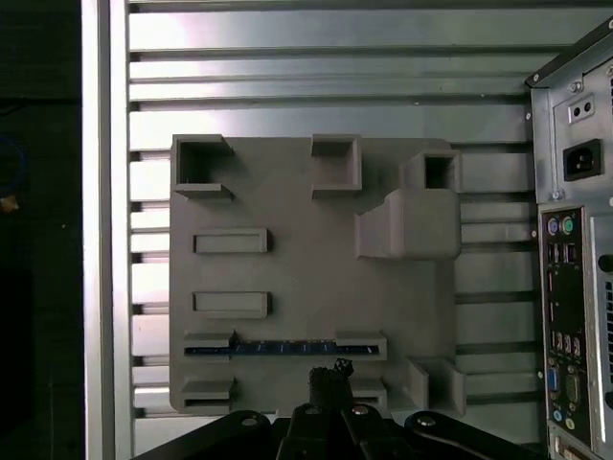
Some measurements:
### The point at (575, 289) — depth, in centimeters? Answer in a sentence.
The camera sees the point at (575, 289) at a depth of 25.1 cm.

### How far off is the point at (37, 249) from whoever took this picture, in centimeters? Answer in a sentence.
The point at (37, 249) sits 107.0 cm from the camera.

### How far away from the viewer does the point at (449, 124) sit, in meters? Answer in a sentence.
The camera is separated from the point at (449, 124) by 0.300 m.

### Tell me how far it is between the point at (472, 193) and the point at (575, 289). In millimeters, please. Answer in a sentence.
In the real scene, the point at (472, 193) and the point at (575, 289) are separated by 98 mm, point to point.

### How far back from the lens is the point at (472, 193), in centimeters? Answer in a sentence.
The distance between the lens and the point at (472, 193) is 30.0 cm.

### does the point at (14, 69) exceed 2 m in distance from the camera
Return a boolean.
False

